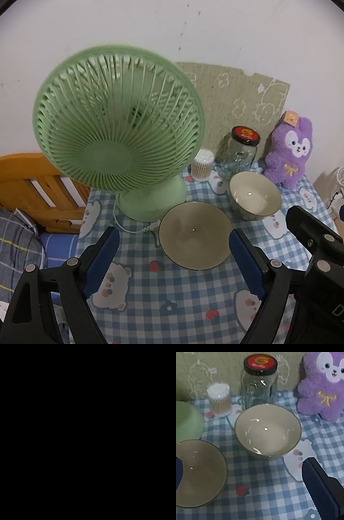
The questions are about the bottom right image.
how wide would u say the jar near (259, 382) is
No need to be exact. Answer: about 8 cm
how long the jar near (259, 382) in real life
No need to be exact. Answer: about 11 cm
